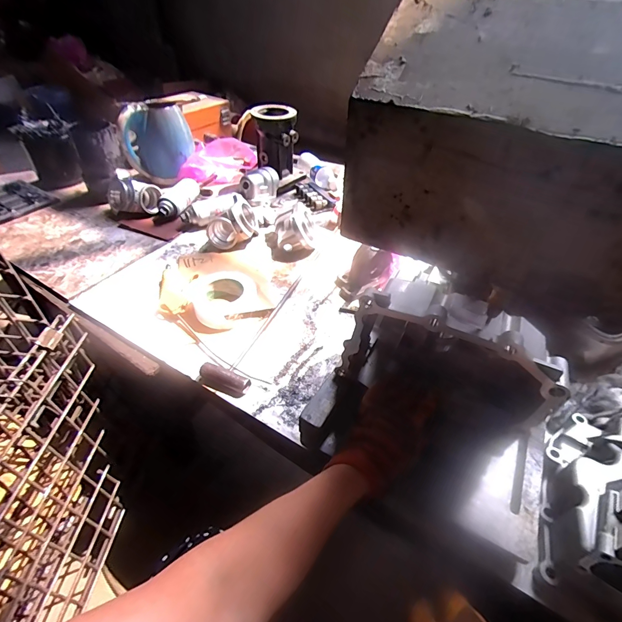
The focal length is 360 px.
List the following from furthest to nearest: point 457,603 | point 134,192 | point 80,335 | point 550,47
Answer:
point 134,192
point 80,335
point 457,603
point 550,47

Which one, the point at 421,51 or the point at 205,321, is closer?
the point at 421,51

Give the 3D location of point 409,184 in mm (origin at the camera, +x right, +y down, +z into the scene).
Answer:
(68, -88, 253)

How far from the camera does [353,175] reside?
10.52 inches

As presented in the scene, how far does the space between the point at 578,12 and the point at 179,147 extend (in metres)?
1.07

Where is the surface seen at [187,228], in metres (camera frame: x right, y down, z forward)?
(-0.315, -0.211, 0.931)

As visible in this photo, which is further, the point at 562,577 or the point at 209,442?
the point at 209,442

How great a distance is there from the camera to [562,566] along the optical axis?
1.329 feet

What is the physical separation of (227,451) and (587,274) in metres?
0.99

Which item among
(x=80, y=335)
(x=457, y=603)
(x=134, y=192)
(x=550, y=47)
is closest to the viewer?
(x=550, y=47)

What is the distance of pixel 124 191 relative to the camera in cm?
92.0

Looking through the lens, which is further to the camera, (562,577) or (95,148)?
(95,148)

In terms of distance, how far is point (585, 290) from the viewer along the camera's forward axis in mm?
245

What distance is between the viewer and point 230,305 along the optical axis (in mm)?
672

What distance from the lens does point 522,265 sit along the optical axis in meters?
0.25

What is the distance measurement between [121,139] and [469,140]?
1099mm

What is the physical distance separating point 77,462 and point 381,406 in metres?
0.63

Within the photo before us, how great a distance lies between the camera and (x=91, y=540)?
675 mm

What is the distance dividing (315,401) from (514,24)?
0.42 m

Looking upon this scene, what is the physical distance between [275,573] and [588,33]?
43.9 centimetres

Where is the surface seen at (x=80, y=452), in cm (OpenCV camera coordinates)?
(-46.4, 28.5, 73.4)

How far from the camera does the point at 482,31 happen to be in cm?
22.9

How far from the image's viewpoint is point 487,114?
207mm
